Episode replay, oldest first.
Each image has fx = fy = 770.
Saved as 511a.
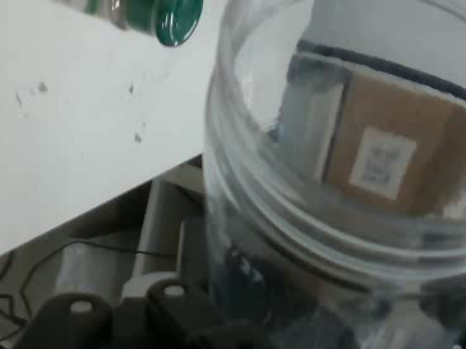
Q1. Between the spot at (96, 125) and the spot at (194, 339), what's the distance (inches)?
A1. 16.1 in

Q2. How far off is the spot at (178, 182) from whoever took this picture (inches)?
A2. 49.2 in

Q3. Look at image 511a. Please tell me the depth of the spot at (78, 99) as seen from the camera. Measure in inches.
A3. 19.2 in

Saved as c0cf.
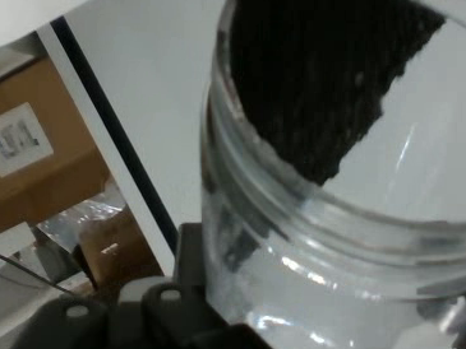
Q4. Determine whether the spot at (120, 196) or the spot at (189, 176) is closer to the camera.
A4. the spot at (189, 176)

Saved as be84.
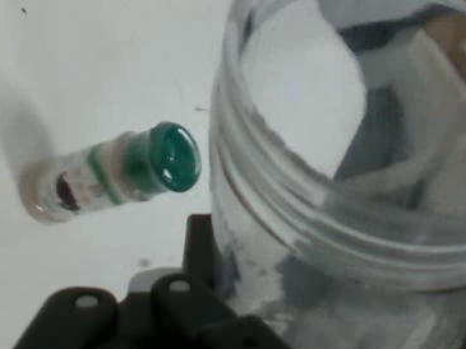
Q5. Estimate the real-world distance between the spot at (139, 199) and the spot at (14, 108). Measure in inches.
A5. 4.0 in

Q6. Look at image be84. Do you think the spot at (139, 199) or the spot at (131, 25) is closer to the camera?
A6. the spot at (139, 199)

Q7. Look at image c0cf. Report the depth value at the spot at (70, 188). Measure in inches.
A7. 48.6 in

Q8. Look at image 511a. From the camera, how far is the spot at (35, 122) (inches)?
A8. 18.0 in

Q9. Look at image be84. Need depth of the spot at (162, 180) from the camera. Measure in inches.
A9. 15.0 in

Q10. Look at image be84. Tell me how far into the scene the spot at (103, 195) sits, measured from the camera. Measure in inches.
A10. 15.9 in

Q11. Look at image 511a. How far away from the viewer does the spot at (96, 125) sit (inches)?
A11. 20.4 in

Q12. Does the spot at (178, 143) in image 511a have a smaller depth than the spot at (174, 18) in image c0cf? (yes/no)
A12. yes

